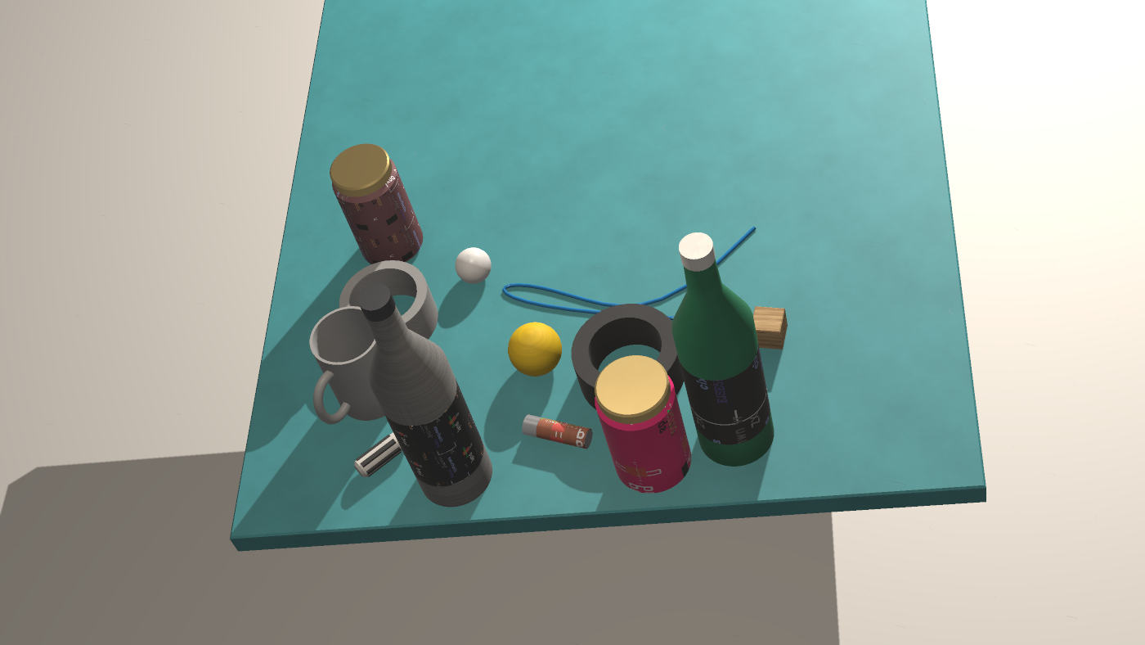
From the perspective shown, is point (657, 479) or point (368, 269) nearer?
point (657, 479)

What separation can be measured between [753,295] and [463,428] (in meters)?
0.364

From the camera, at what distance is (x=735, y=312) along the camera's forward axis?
1.573 metres

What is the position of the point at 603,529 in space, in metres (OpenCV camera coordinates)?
(0.047, 0.310, 2.604)

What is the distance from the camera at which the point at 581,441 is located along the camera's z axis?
1.760 metres

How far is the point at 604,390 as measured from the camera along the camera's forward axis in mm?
1641

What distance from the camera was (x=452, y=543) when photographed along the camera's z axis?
2.641 metres

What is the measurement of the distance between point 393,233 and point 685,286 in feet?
1.079

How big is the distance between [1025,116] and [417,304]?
144.4 cm

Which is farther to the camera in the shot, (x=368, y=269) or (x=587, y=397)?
(x=368, y=269)

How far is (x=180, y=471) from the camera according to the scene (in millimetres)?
2823

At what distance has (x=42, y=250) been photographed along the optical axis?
10.456 feet

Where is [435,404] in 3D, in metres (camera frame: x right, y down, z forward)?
(-0.128, 0.077, 1.632)

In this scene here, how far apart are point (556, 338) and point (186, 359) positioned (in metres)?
1.315

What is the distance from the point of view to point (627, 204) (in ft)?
6.433

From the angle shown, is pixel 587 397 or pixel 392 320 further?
pixel 587 397

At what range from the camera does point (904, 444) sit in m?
1.706
